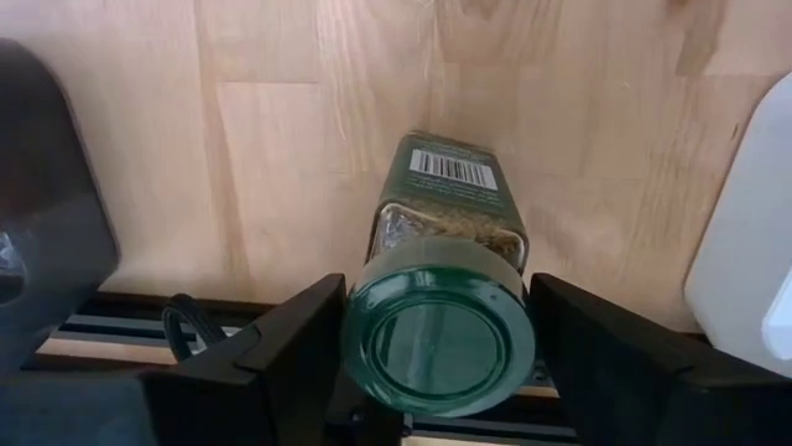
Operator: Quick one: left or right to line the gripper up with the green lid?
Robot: left
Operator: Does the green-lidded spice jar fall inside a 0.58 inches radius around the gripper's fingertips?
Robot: no
